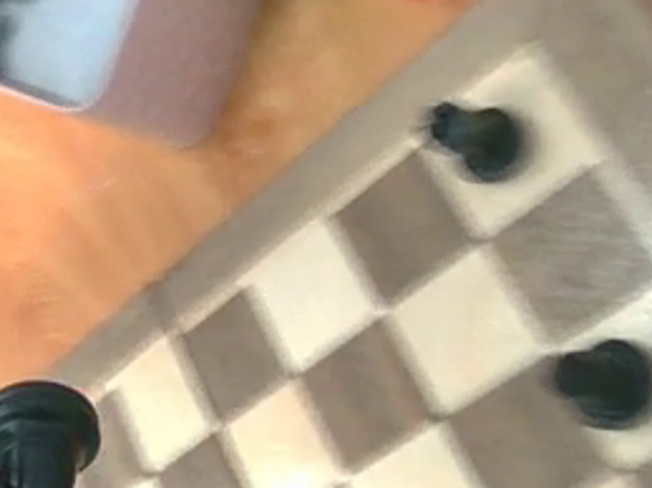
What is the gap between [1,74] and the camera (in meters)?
0.41

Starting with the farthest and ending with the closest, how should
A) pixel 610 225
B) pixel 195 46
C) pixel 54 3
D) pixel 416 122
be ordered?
pixel 54 3, pixel 195 46, pixel 416 122, pixel 610 225

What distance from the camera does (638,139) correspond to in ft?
0.84

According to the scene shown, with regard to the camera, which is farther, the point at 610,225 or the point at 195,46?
the point at 195,46

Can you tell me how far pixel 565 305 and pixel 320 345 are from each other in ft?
0.20

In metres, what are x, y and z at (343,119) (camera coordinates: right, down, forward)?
(0.003, -0.032, 0.296)

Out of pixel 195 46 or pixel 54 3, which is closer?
pixel 195 46

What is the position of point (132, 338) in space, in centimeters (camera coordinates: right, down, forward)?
(-5.8, 2.8, 32.4)

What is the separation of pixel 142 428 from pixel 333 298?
0.241 feet

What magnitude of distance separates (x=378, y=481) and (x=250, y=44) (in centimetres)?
14.6

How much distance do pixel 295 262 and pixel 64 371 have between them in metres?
0.09

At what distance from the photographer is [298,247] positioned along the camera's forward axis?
11.71 inches

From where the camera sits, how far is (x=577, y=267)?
25.9 cm

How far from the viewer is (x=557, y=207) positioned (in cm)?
26.4

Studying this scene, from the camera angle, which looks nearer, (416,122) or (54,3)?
(416,122)

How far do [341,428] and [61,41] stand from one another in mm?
191

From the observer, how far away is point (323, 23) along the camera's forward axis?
335 mm

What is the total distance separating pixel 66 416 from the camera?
149 mm

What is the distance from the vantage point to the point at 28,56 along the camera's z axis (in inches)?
15.75

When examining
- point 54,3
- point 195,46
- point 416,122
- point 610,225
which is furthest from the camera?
point 54,3

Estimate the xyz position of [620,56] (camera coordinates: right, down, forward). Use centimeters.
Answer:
(6.1, -4.0, 26.2)

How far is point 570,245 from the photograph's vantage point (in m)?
0.26

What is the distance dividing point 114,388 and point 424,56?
0.426 feet
